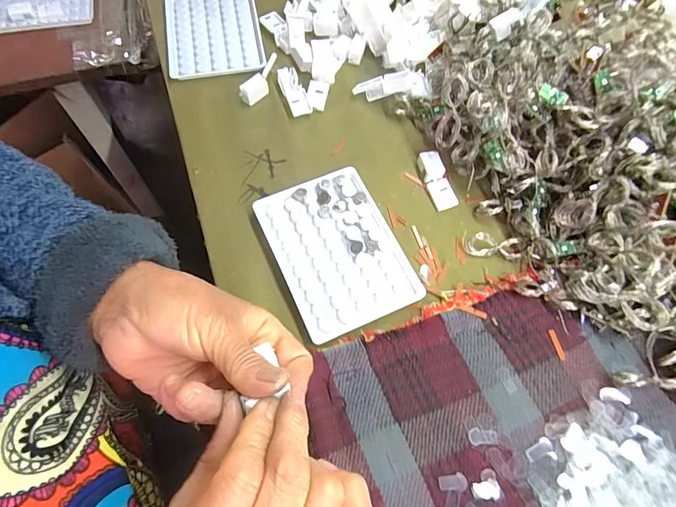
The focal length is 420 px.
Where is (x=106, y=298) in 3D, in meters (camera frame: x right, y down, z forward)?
(-0.128, 0.025, 0.233)

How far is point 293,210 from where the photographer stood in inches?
13.83

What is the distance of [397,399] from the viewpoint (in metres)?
0.285

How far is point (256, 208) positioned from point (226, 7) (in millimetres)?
271

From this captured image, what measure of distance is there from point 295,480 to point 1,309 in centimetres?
17.4

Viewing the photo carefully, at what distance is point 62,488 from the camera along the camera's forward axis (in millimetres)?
221

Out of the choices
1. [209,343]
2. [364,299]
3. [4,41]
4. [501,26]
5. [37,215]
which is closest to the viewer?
[209,343]

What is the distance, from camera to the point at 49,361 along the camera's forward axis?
0.243 metres

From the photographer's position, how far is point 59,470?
0.734 feet

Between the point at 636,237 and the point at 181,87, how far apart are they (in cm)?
40.6

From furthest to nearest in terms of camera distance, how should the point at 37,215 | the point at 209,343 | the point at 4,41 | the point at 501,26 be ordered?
the point at 4,41 > the point at 501,26 > the point at 37,215 > the point at 209,343

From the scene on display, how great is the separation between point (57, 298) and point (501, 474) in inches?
11.14

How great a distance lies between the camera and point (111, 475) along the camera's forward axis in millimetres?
248

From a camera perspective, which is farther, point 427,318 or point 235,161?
point 235,161

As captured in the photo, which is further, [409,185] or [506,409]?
[409,185]

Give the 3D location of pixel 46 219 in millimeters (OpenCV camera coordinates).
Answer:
(-173, -20, 251)

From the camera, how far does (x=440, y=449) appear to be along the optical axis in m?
0.275

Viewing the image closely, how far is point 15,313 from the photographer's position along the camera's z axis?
0.762 ft

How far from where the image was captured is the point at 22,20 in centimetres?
48.7

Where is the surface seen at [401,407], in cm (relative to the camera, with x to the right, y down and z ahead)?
(4.3, 10.4, 28.3)

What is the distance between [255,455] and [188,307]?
8.7cm

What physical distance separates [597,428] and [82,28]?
0.648m

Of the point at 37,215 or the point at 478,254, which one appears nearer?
the point at 37,215
